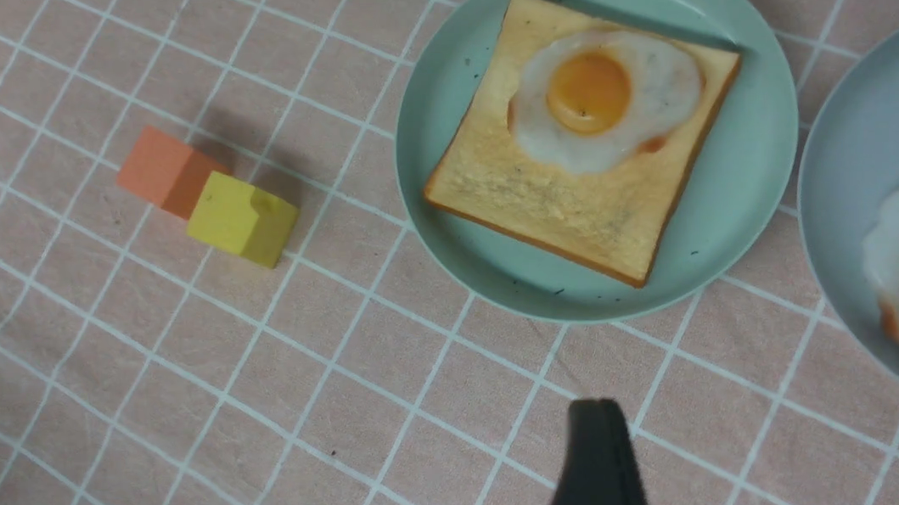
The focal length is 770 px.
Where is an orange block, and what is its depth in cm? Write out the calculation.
Location: (165, 171)
Edge pixels: (130, 152), (201, 192)
Apparent span = √((201 - 130)² + (192 - 152)²) = 81 px
Actual span ≈ 4.2 cm
Distance from the camera = focal length · actual span / apparent span = 770 · 4.2 / 81 = 39.9 cm
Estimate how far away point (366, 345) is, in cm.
38.4
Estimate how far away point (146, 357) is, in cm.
41.2
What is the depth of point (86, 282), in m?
0.432
